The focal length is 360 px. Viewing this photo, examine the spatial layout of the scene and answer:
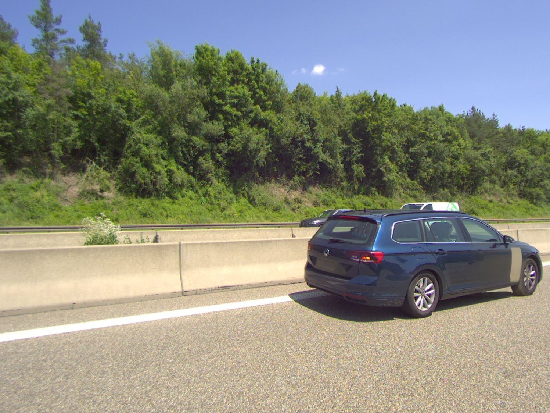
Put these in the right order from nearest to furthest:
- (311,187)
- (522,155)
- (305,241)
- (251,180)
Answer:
1. (305,241)
2. (251,180)
3. (311,187)
4. (522,155)

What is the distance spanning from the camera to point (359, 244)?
15.2ft

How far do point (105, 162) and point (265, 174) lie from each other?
1645 centimetres

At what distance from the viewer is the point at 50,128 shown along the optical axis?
32.2 meters

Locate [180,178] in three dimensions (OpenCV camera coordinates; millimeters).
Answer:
(-8908, -2480, 34138)

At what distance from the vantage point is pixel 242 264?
21.7 feet

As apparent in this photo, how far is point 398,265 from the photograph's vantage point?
184 inches

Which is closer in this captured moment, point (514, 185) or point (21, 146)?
point (21, 146)

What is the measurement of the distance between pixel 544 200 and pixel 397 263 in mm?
78654

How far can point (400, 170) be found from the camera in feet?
173

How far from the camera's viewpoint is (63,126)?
3312 centimetres

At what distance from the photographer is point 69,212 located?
2666 cm

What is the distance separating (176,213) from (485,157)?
2156 inches

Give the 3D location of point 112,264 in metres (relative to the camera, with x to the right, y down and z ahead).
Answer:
(-2.47, 0.85, 5.57)

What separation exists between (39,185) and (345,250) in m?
31.5

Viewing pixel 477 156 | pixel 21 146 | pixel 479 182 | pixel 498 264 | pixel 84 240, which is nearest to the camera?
pixel 498 264

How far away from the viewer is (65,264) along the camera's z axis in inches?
209

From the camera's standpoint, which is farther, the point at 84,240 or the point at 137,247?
the point at 84,240

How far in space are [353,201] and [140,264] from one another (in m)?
38.0

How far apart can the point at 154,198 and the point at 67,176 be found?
24.4 feet

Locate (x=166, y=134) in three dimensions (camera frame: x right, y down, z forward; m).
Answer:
(-10.47, -6.66, 35.21)

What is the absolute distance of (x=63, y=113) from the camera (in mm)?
33903

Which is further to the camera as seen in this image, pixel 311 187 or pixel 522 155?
pixel 522 155
